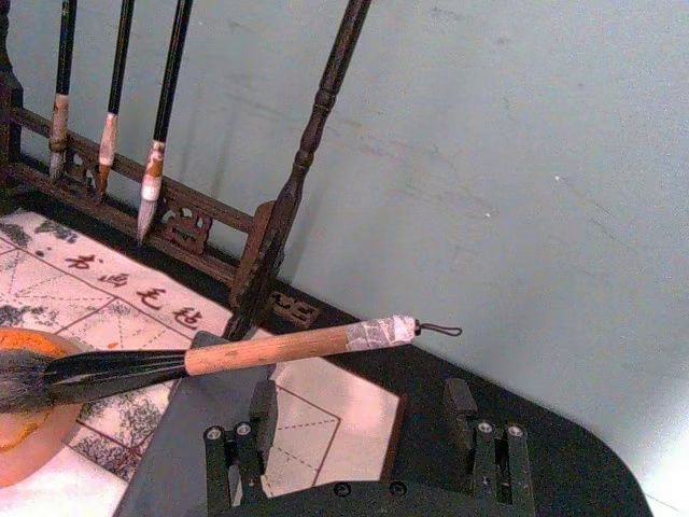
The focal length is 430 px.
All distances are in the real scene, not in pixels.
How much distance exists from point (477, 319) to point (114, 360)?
12.91 inches

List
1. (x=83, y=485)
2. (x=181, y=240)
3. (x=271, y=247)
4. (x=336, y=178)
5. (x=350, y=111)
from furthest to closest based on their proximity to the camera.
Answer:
1. (x=336, y=178)
2. (x=350, y=111)
3. (x=181, y=240)
4. (x=271, y=247)
5. (x=83, y=485)

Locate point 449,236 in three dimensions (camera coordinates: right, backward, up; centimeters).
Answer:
(10.2, -40.3, 2.1)

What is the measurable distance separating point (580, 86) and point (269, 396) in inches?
13.19

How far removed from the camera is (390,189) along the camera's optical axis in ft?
1.321

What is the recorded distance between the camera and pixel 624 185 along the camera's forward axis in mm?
348

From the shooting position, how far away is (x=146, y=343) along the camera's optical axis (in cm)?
31.4

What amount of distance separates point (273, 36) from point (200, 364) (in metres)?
0.308

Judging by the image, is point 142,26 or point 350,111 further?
point 142,26

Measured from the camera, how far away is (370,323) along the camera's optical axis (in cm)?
20.6

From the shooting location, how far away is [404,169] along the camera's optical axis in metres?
0.393

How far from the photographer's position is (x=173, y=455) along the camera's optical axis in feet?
0.611

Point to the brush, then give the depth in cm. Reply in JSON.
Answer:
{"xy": [270, 349], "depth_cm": 20.6}

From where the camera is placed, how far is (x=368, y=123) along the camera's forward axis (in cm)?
38.6

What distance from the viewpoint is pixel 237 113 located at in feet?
1.371

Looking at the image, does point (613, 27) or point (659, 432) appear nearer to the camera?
point (613, 27)

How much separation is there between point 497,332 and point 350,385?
0.169 m

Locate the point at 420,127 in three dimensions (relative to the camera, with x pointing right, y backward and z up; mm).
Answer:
(69, -375, 116)
